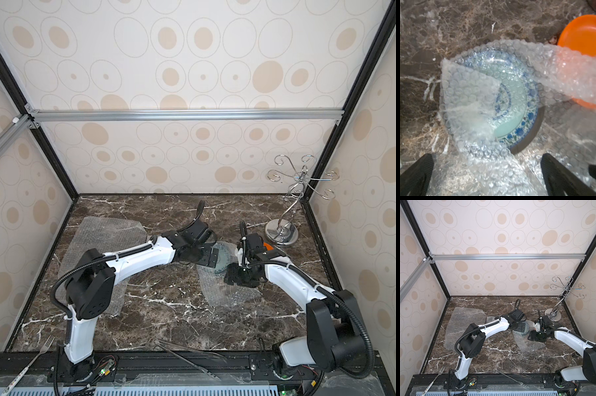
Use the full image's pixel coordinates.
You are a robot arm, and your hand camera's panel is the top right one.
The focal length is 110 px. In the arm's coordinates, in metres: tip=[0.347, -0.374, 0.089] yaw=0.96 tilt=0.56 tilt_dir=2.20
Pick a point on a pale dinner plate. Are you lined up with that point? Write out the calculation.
Pale dinner plate: at (514, 104)
Going straight down, the gripper lands at: (478, 141)
Error right in the image ≈ 0.059 m
Error up in the image ≈ 0.045 m
Image right, in the arm's axes = (cos(yaw), sin(yaw)) = (cos(0.96), sin(0.96)) = (0.574, 0.819)
Image up, in the arm's axes = (-sin(yaw), cos(yaw)) = (-0.819, 0.574)
Move = error right × image right + error up × image up = 0.059 × (0.574, 0.819) + 0.045 × (-0.819, 0.574) = (-0.003, 0.074) m
Target = tip + move = (0.347, -0.374) + (-0.003, 0.074) = (0.344, -0.300) m
Distance to move = √((-0.003)² + 0.074²) = 0.074 m
Lined up (within 0.02 m)? 0.074 ≥ 0.02, so no
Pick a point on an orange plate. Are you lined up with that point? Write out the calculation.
Orange plate: at (592, 38)
Going straight down, the gripper lands at: (478, 141)
Error right in the image ≈ 0.213 m
Error up in the image ≈ 0.158 m
Image right, in the arm's axes = (cos(yaw), sin(yaw)) = (cos(0.96), sin(0.96)) = (0.574, 0.819)
Image up, in the arm's axes = (-sin(yaw), cos(yaw)) = (-0.819, 0.574)
Move = error right × image right + error up × image up = 0.213 × (0.574, 0.819) + 0.158 × (-0.819, 0.574) = (-0.007, 0.265) m
Target = tip + move = (0.347, -0.374) + (-0.007, 0.265) = (0.340, -0.109) m
Distance to move = √((-0.007)² + 0.265²) = 0.265 m
Lined up (within 0.02 m)? 0.265 ≥ 0.02, so no
